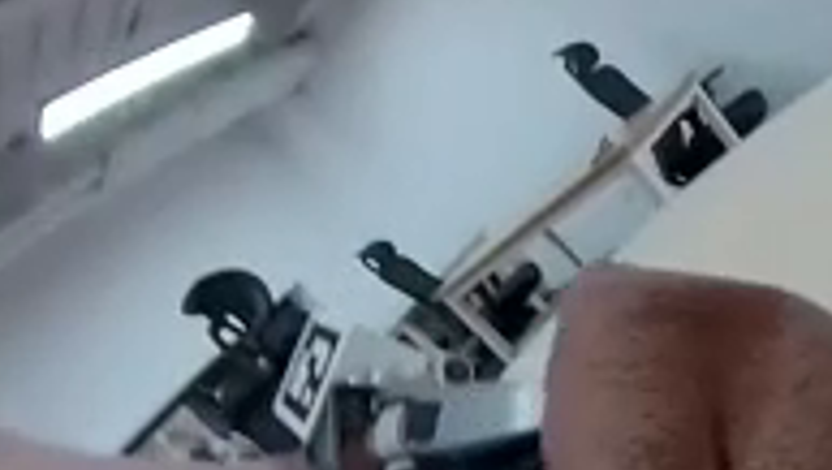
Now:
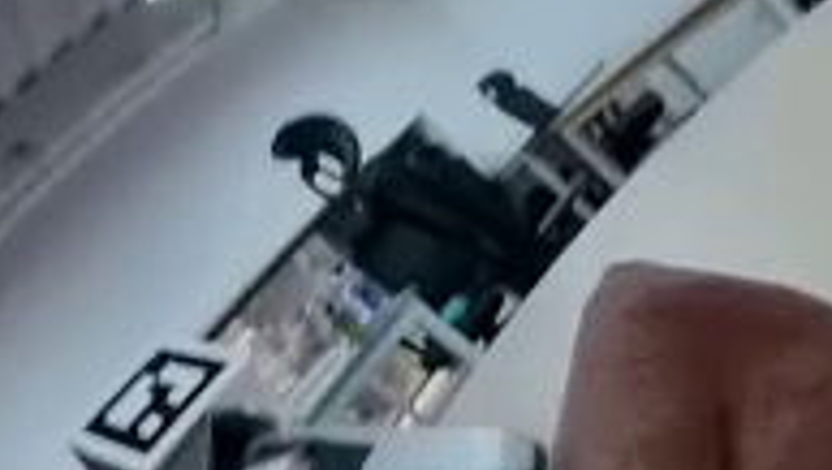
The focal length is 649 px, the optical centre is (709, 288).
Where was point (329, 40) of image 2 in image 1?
[212, 203]
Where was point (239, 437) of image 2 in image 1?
moved
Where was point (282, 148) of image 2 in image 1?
[192, 302]
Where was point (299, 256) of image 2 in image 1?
[161, 432]
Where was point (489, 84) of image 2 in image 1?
[370, 253]
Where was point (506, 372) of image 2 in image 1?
out of view
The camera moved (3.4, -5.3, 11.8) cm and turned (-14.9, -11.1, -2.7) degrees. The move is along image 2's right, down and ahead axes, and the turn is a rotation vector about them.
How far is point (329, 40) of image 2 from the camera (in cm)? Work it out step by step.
In image 1: (212, 203)
Lens distortion: too large to triangulate
Depth by eye ≈ 384.2 cm
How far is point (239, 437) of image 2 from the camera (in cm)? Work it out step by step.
In image 1: it moved, so can't triangulate
Depth by eye ≈ 22.2 cm
